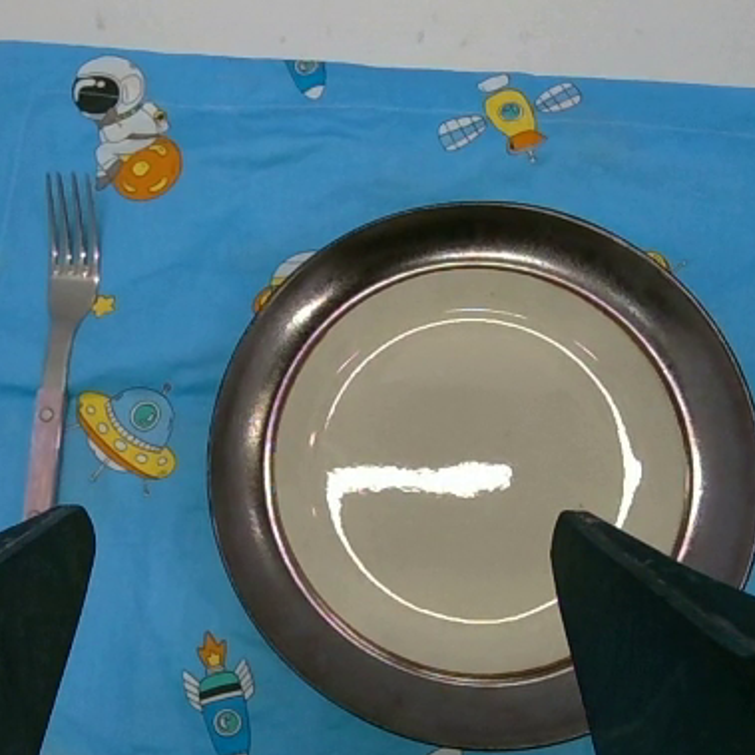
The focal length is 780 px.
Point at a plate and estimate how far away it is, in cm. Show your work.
Location: (471, 371)
Edges: (280, 651), (675, 281)
Size in the image = √((675 − 280)² + (651 − 281)²) = 541 px
Actual size ≈ 21.9 cm
Distance = focal length × actual size / size in the image = 780 × 21.9 / 541 = 31.6 cm
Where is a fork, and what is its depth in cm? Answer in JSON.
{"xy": [72, 224], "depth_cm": 37.0}
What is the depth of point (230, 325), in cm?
35.4
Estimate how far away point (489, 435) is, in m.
0.332
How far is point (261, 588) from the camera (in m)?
0.310
